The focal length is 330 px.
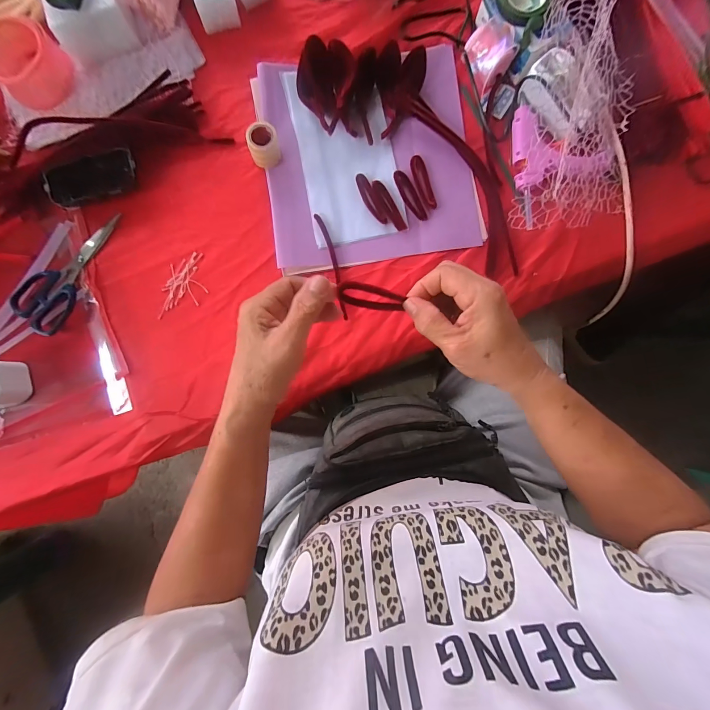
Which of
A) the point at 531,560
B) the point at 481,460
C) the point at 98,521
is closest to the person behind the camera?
the point at 531,560

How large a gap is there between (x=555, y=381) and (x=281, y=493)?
332 mm

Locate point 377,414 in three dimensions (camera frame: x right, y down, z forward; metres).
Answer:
(0.027, 0.070, 0.394)

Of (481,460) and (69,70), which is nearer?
(481,460)

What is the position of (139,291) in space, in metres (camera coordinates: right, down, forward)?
(-0.271, -0.080, 0.420)

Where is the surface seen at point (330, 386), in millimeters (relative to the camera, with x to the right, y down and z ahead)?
(-31, 41, 428)

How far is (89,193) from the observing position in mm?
424

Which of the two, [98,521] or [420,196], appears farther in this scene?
[98,521]

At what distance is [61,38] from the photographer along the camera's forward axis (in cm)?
40.1

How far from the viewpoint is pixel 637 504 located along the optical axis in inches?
10.21

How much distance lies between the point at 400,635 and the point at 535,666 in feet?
0.225

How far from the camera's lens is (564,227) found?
418 millimetres

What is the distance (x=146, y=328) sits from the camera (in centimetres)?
41.9

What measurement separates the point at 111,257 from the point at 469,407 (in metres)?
0.508

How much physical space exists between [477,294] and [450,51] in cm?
39.8

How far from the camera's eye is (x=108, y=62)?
0.435 m

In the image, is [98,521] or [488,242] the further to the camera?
[98,521]

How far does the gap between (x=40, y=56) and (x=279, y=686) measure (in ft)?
2.214

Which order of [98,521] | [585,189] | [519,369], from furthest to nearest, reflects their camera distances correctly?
[98,521], [585,189], [519,369]

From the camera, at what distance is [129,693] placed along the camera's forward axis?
197 millimetres

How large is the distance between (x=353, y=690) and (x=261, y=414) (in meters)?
0.168

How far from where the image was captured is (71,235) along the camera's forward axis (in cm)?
43.3

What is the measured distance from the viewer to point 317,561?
0.230 metres
